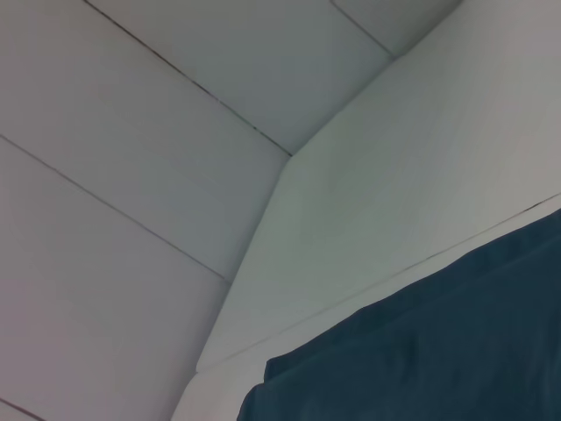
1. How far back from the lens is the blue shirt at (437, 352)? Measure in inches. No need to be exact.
It's about 17 inches away.
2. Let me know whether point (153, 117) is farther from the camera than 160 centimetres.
No.
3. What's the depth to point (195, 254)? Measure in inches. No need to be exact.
It's 44 inches away.
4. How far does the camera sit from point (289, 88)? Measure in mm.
The depth is 1165 millimetres.
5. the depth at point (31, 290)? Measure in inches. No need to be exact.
Maybe 36 inches.
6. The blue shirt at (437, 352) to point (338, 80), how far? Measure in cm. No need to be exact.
My estimate is 79 centimetres.
